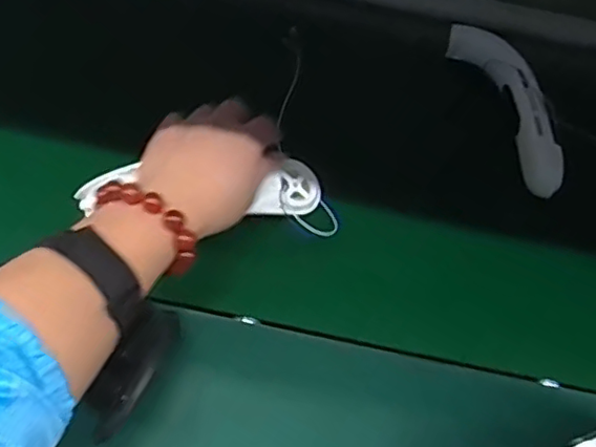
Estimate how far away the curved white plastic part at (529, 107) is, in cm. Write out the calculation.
Opposite edges: (455, 23), (557, 190)
True size ~ 18.8 cm
Apparent size = sqrt((557 - 455)**2 + (190 - 23)**2) = 196 px
Focal length ~ 620 px
Depth = focal length * true size / apparent size = 620 * 18.8 / 196 = 59.5 cm
